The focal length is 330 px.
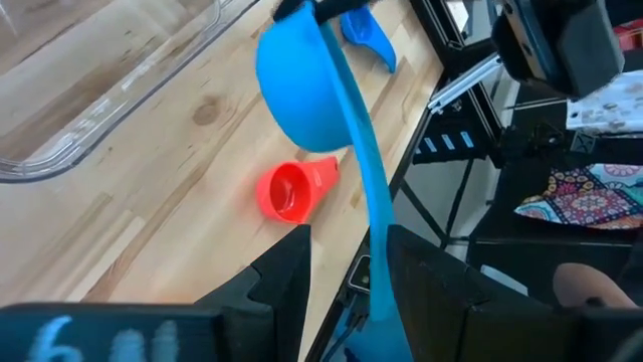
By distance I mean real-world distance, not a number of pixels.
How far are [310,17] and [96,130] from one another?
8.34 inches

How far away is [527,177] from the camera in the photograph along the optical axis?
2.437 metres

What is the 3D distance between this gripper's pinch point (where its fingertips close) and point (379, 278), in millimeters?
16

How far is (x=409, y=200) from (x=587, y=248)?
101.8 cm

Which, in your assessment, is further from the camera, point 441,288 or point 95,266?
point 95,266

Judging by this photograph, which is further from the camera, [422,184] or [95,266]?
[422,184]

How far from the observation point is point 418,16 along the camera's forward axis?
55.4 cm

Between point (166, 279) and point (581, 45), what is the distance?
0.998 ft

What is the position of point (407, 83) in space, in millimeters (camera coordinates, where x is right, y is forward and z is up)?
(135, 523, 161)

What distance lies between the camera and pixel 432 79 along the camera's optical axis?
1.893 ft

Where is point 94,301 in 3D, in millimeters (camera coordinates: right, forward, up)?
(-170, 239, -87)

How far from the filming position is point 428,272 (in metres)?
0.074

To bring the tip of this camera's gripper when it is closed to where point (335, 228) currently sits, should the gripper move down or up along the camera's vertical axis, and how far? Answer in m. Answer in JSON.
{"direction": "down", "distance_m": 0.036}

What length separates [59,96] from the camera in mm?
231

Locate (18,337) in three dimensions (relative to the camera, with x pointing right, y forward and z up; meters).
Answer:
(-0.033, 0.035, -0.017)

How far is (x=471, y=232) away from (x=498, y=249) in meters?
0.247

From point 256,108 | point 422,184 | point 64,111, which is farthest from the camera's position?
point 422,184

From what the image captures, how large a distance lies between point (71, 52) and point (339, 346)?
1.238 feet

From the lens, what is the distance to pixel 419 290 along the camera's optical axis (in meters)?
0.079

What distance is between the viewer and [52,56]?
230 mm

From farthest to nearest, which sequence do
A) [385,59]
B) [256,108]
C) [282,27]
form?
[385,59] > [256,108] > [282,27]

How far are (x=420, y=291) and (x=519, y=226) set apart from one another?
97.37 inches

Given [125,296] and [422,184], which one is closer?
[125,296]

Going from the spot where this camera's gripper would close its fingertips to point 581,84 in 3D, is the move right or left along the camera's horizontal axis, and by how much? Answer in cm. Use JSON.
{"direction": "right", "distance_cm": 8.8}

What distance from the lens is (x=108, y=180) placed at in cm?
24.8

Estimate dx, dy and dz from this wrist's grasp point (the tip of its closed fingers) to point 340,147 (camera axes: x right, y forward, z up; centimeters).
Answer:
(-0.3, 2.9, 3.5)

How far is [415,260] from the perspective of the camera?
8.1cm
